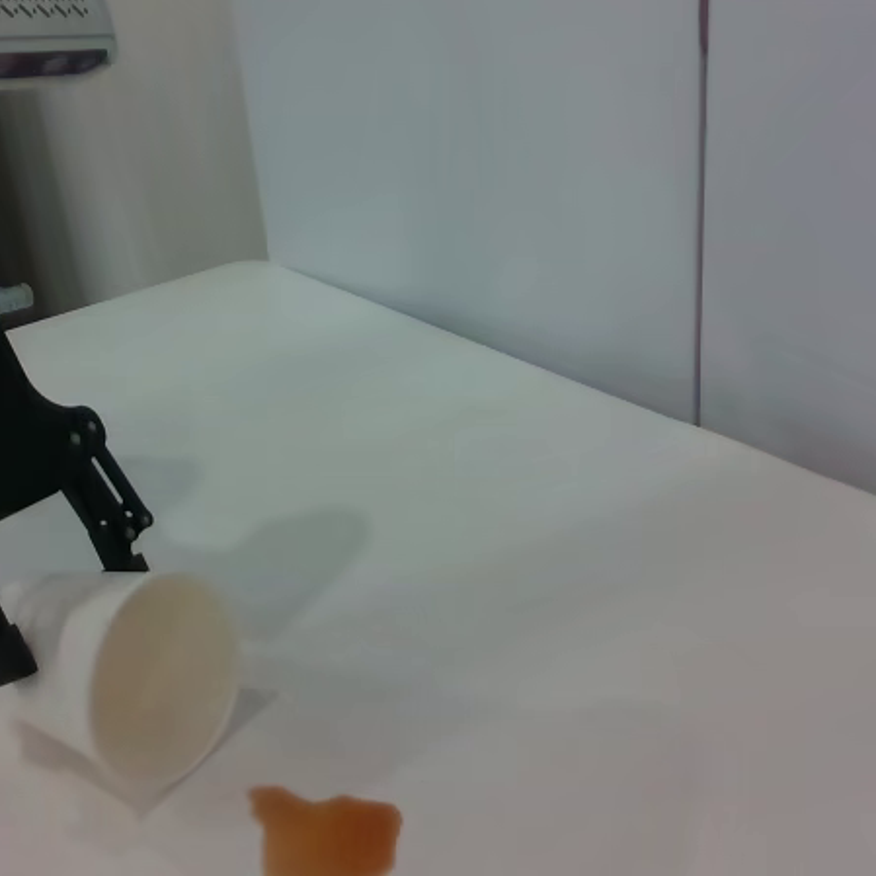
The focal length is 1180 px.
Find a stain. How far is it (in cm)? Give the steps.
Pixel: (324, 832)
Endpoints: (262, 831), (398, 831)
Apparent size = 398 − 262 = 136 px
True size ≈ 4.5 cm
Depth = focal length × true size ÷ apparent size = 1180 × 4.5 ÷ 136 = 39.0 cm
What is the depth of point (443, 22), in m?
0.690
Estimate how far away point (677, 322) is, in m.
0.610
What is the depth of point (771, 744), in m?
0.398
